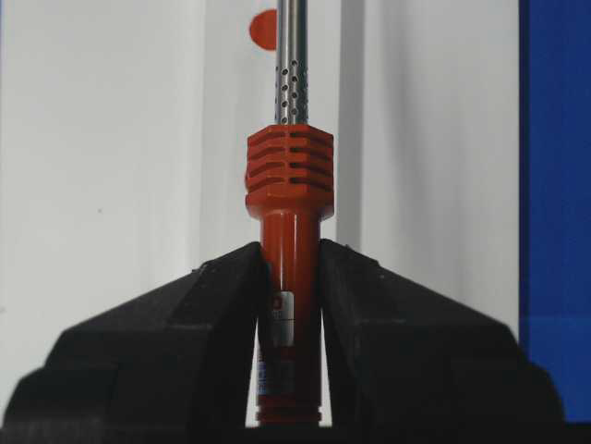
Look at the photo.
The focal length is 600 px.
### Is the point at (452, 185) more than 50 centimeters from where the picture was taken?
no

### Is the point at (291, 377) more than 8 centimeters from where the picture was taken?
yes

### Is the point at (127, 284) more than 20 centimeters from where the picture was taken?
yes

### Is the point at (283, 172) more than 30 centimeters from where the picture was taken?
no

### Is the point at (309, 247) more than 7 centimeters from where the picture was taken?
yes

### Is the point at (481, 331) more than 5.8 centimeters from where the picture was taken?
yes

